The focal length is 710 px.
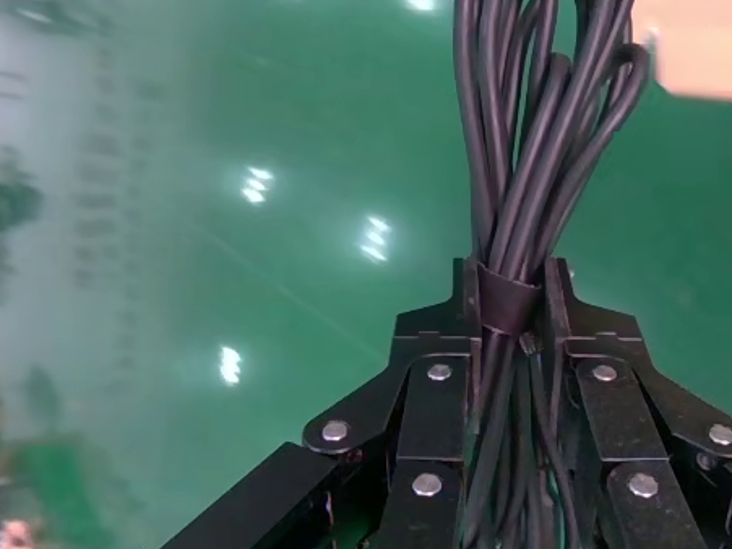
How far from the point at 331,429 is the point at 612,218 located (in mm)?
447

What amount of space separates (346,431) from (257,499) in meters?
0.018

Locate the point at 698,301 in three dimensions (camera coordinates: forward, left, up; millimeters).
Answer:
(456, -227, -19)

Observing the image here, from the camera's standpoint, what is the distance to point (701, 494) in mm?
101

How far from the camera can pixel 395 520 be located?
89 mm

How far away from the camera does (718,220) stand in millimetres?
443

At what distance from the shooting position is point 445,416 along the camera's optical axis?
110 mm

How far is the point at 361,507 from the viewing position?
11.0cm

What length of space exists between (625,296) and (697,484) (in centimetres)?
42.8

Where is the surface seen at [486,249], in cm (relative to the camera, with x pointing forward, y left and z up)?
(15.7, -2.7, 0.6)

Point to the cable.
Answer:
(538, 116)

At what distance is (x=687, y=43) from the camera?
0.444 meters

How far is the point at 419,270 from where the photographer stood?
68.8cm

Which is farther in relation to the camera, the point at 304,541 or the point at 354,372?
the point at 354,372

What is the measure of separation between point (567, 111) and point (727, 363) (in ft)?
1.212

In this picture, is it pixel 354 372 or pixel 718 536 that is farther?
pixel 354 372

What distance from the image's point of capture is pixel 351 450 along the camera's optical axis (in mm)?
106
